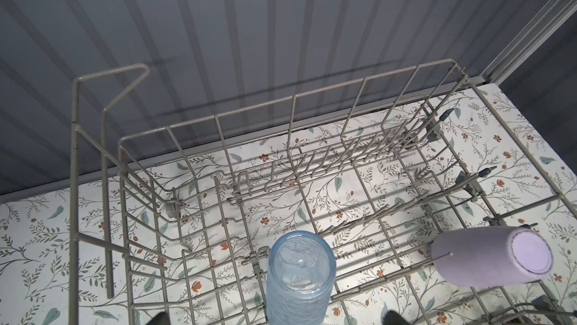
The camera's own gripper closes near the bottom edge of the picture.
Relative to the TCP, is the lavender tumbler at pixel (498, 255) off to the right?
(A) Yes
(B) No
A
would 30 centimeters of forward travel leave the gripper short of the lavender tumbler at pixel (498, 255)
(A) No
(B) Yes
A
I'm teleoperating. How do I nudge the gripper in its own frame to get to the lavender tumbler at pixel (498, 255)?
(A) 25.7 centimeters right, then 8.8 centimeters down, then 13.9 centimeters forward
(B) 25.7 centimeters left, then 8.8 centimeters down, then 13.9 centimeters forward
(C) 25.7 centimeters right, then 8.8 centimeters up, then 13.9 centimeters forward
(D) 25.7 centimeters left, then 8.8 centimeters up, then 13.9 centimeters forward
A
